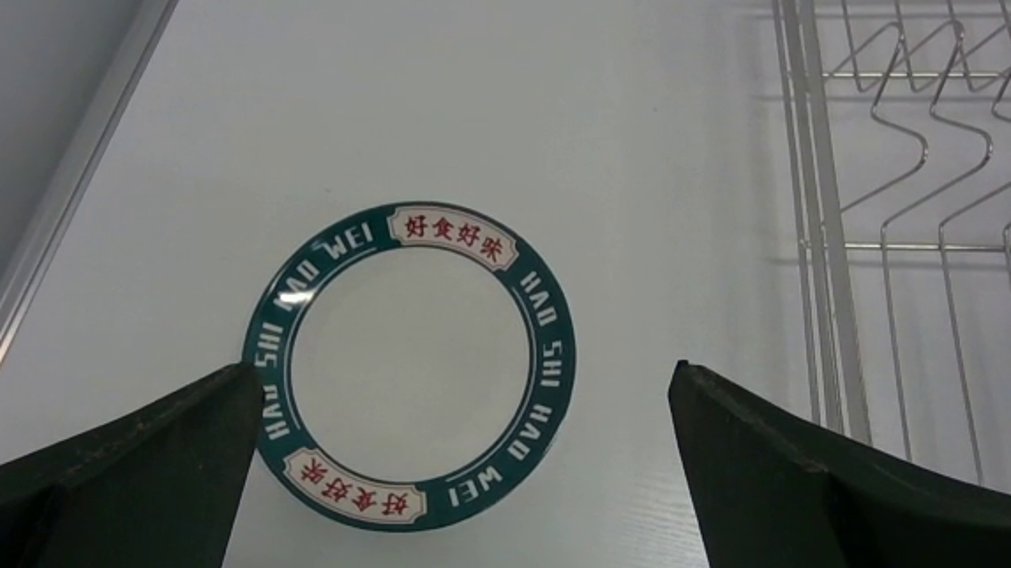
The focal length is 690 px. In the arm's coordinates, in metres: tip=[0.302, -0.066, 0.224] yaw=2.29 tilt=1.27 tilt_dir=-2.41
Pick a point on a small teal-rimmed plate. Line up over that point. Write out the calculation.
Small teal-rimmed plate: at (408, 373)
Spot straight below the gripper: (502, 499)
Gap right in the picture ≈ -0.051 m
Gap up in the picture ≈ 0.069 m
Picture right, in the arm's axes = (cos(yaw), sin(yaw)) = (cos(2.29), sin(2.29)) = (-0.659, 0.752)
Picture up, in the arm's axes = (-sin(yaw), cos(yaw)) = (-0.752, -0.659)
Move = gap right * picture right + gap up * picture up = -0.051 * (-0.659, 0.752) + 0.069 * (-0.752, -0.659) = (-0.018, -0.084) m
Goal = tip + move = (0.302, -0.066) + (-0.018, -0.084) = (0.284, -0.150) m
Distance to move = sqrt((-0.018)^2 + (-0.084)^2) = 0.086 m
Lined up before moving (within 0.02 m)? 0.086 >= 0.02, so no
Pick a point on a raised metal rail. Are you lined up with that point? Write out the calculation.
Raised metal rail: at (83, 187)
Spot straight below the gripper: (502, 499)
Gap right in the picture ≈ -0.274 m
Gap up in the picture ≈ 0.204 m
Picture right, in the arm's axes = (cos(yaw), sin(yaw)) = (cos(2.29), sin(2.29)) = (-0.659, 0.752)
Picture up, in the arm's axes = (-sin(yaw), cos(yaw)) = (-0.752, -0.659)
Move = gap right * picture right + gap up * picture up = -0.274 * (-0.659, 0.752) + 0.204 * (-0.752, -0.659) = (0.027, -0.340) m
Goal = tip + move = (0.302, -0.066) + (0.027, -0.340) = (0.329, -0.406) m
Distance to move = sqrt(0.027^2 + (-0.340)^2) = 0.341 m
Lined up (within 0.02 m)? 0.341 >= 0.02, so no
